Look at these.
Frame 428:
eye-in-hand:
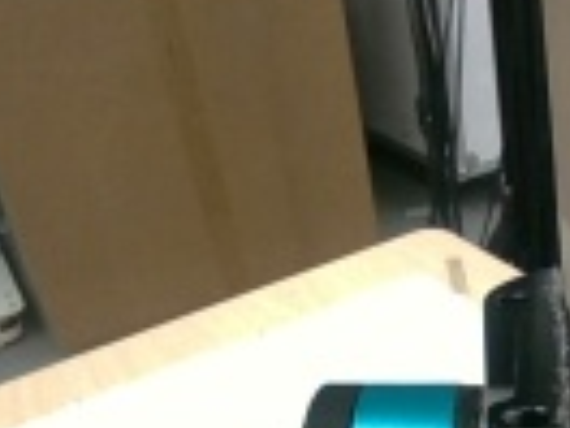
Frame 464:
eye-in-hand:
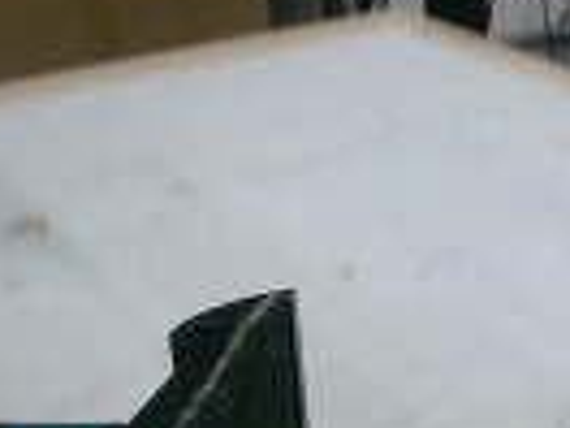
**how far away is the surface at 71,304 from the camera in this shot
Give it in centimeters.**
41 centimetres

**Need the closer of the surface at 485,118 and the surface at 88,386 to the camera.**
the surface at 88,386

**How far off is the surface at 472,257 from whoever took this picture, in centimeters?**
42 centimetres

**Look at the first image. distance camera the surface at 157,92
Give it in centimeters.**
202 centimetres

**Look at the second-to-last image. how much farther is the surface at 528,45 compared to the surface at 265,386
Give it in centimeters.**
82 centimetres

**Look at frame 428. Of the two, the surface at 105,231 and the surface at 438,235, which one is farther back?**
the surface at 105,231

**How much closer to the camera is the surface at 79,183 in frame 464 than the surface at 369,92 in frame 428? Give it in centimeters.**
202 centimetres

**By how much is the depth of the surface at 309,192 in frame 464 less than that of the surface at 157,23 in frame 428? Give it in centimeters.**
149 centimetres

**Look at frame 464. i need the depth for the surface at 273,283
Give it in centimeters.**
41 centimetres

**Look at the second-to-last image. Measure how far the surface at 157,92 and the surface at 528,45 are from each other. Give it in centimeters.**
84 centimetres

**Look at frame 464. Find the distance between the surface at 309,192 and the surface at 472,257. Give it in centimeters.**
11 centimetres

